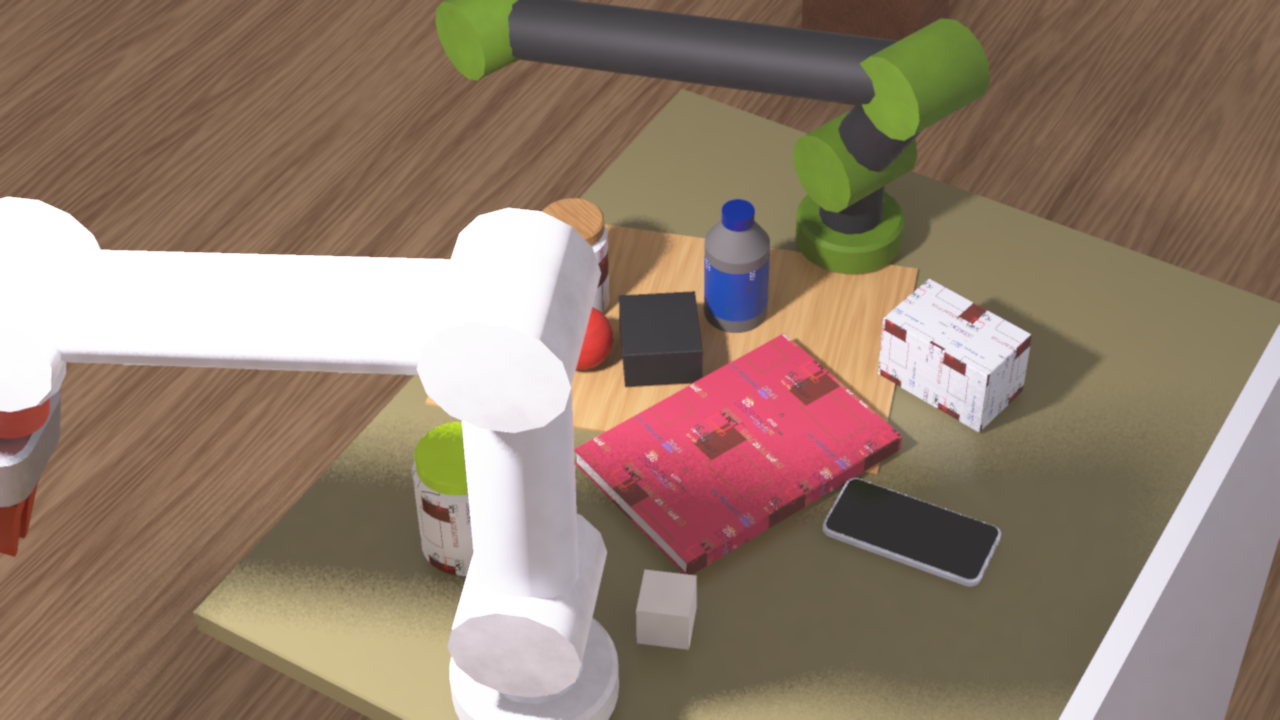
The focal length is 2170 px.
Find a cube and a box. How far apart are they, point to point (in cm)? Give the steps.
Cube: at (666, 609), depth ~ 174.4 cm
Box: at (954, 354), depth ~ 189.8 cm
Difference in the image plane ~ 32.6 cm
Depth difference = 189.8 - 174.4 = 15.4 cm
Distance = sqrt(difference in the image plane**2 + depth difference**2) = sqrt(32.6**2 + 15.4**2) = 36.1 cm
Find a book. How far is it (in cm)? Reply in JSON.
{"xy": [736, 453], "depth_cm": 189.3}
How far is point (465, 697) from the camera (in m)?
1.695
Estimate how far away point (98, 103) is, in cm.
354.7
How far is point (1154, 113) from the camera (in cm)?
349.6
